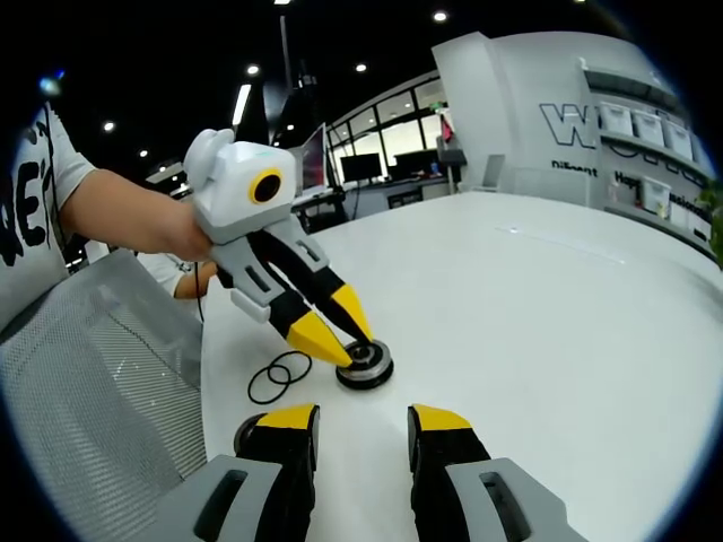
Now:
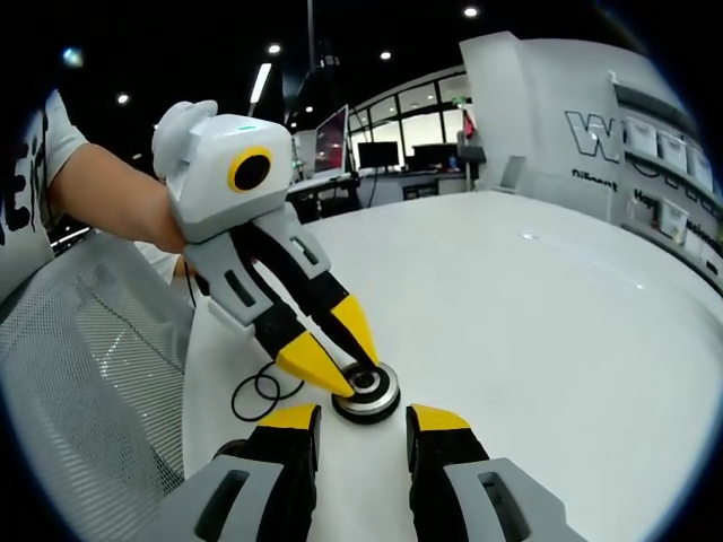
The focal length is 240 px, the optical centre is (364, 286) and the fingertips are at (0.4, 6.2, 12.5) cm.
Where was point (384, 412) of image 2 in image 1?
[379, 378]
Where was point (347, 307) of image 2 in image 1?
[345, 294]
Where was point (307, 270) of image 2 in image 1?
[311, 265]
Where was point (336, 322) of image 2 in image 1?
[336, 305]
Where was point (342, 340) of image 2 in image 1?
[342, 321]
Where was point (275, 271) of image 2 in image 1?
[282, 269]
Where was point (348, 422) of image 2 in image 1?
[351, 393]
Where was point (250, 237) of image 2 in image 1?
[262, 241]
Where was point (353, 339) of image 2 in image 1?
[350, 319]
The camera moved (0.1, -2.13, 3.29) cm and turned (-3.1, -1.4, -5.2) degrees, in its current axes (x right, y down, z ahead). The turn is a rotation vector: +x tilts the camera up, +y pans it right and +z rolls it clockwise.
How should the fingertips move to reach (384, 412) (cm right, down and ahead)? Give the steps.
In image 1: (379, 378)
Lens distortion: too large to triangulate
Estimated depth ≈ 12.7 cm
Right of the camera ≈ 1.2 cm
Down from the camera ≈ 7.4 cm
Offset = (right, down, depth) - fingertips = (1.2, 7.4, 12.7) - (0.4, 6.2, 12.5) = (0.8, 1.2, 0.2) cm
If I closed now, would that point be between the fingertips? maybe
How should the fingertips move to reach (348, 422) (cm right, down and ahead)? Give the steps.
In image 1: (351, 393)
Lens distortion: too large to triangulate
Estimated depth ≈ 13.5 cm
Right of the camera ≈ -1.0 cm
Down from the camera ≈ 8.7 cm
Offset = (right, down, depth) - fingertips = (-1.0, 8.7, 13.5) - (0.4, 6.2, 12.5) = (-1.4, 2.5, 1.0) cm
If I closed now, would that point be between the fingertips? no
